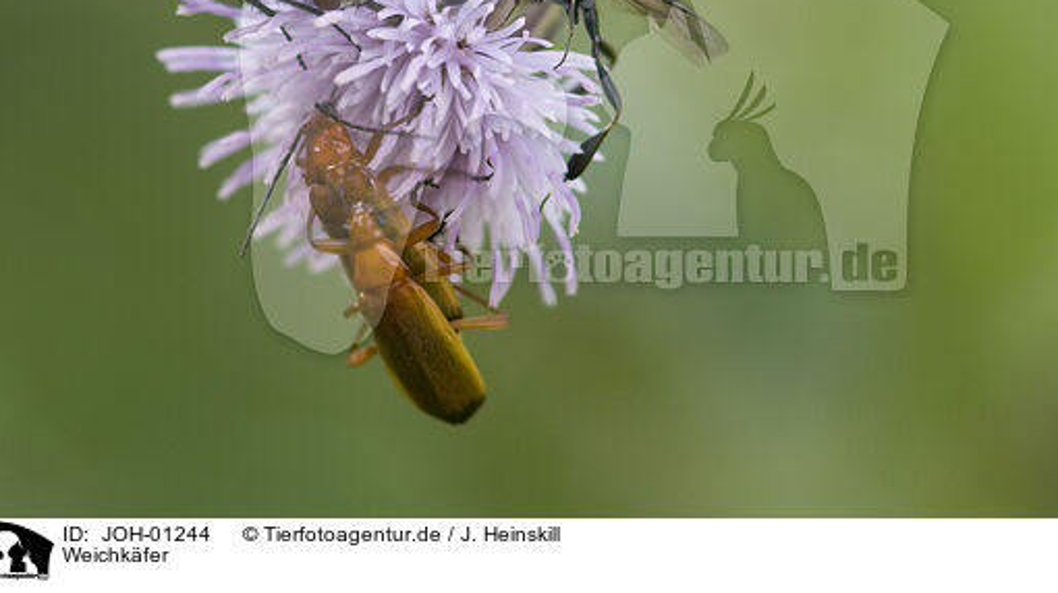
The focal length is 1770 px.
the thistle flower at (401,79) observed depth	6.7 cm
